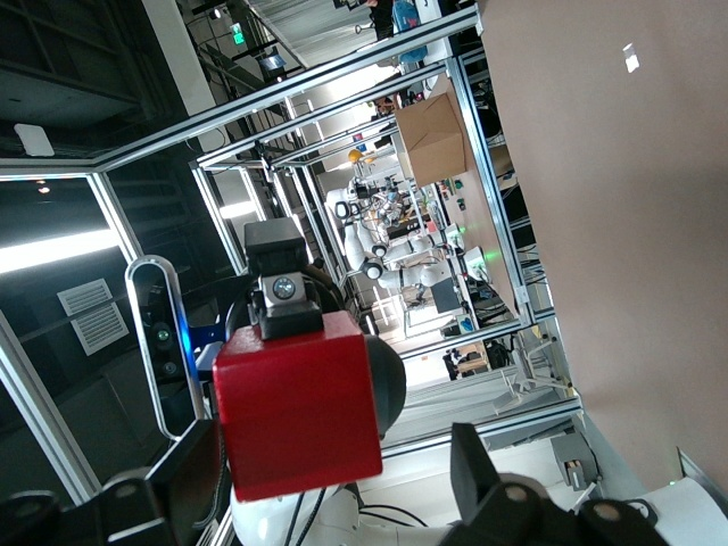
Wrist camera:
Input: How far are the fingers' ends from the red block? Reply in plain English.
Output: 2.6 centimeters.
